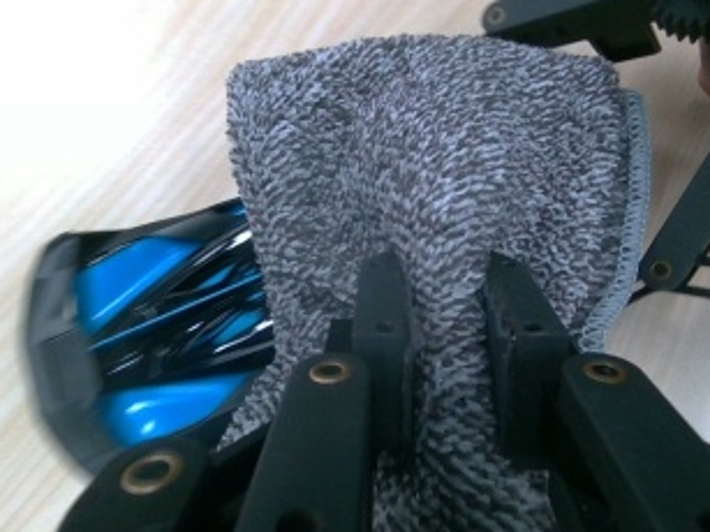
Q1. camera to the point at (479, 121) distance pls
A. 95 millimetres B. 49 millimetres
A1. A

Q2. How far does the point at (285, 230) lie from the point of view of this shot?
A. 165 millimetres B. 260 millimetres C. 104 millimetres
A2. C

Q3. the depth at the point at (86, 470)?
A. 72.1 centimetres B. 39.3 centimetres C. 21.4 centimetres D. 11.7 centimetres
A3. D

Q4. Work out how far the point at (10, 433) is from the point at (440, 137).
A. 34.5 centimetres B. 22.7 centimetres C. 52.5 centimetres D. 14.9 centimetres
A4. D

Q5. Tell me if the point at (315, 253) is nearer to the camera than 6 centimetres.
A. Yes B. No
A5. B

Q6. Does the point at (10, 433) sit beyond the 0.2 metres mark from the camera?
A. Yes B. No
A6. B

